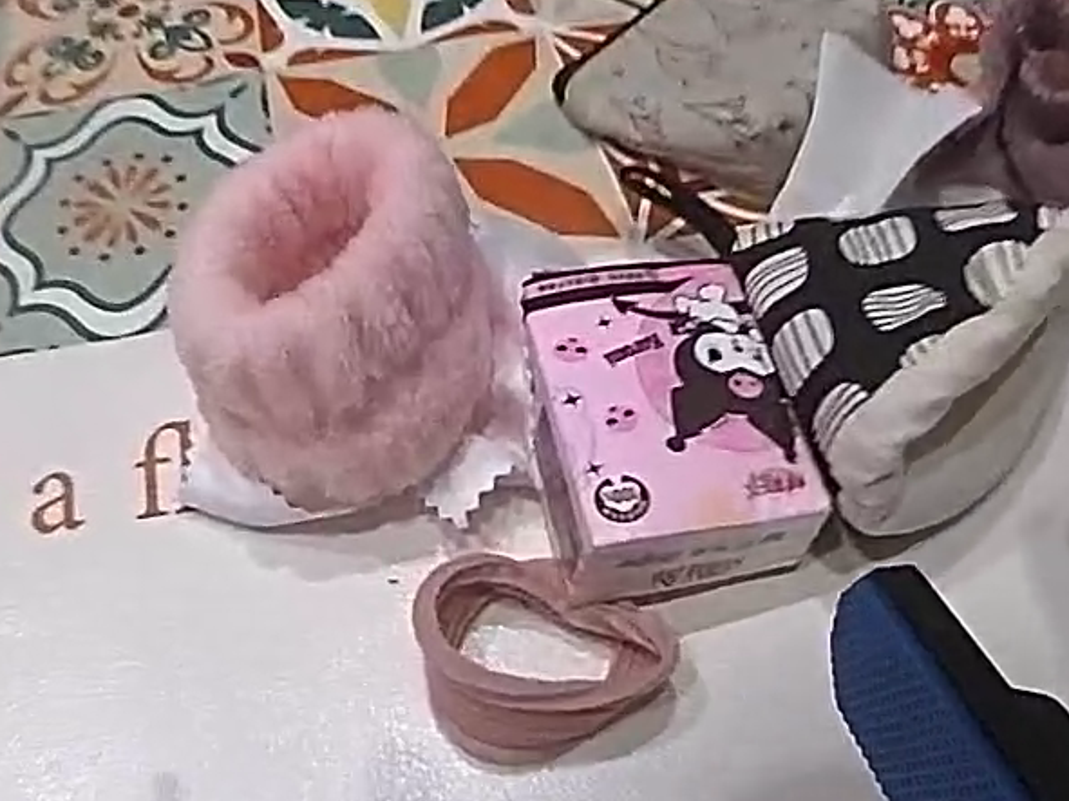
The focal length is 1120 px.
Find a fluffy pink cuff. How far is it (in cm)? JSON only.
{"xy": [335, 313], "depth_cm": 20.5}
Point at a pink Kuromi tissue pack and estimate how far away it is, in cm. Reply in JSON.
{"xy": [677, 476], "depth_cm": 20.8}
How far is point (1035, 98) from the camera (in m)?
0.258
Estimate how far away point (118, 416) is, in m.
0.262
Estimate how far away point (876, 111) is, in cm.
28.3
